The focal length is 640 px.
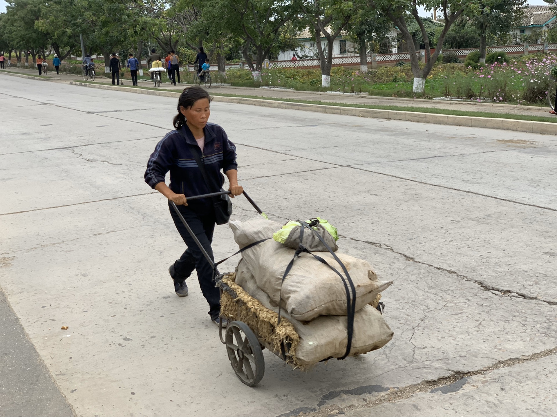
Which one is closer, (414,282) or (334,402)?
(334,402)

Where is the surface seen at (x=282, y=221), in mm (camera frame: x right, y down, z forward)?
(46, 145, 6957)

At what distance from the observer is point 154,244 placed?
249 inches

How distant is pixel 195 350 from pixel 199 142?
1.36 m

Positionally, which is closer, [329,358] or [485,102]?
[329,358]

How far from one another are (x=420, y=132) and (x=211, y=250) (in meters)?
10.7

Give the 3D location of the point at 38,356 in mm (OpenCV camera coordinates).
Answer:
(-1539, 954, 4078)

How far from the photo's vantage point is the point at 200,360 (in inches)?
156

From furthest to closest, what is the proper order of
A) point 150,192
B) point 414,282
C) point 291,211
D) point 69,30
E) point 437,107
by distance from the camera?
point 69,30 > point 437,107 > point 150,192 > point 291,211 > point 414,282

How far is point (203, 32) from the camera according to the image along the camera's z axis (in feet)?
114

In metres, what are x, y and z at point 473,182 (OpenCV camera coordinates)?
(2.65, -0.36, 8.62)

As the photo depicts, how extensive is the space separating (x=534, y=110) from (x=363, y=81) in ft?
54.9

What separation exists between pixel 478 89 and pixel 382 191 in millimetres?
14302

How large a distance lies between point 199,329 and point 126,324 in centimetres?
55

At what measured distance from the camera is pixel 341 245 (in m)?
6.02

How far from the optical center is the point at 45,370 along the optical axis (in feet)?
12.8

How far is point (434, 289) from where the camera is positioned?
489cm

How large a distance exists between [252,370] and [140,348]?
99cm

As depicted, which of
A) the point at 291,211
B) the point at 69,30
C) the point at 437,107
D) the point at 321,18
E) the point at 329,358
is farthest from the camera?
the point at 69,30

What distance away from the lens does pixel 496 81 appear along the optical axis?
2006 centimetres

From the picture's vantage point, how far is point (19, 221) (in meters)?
7.48

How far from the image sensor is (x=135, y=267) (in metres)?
5.73

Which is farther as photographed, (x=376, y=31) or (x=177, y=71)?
(x=376, y=31)
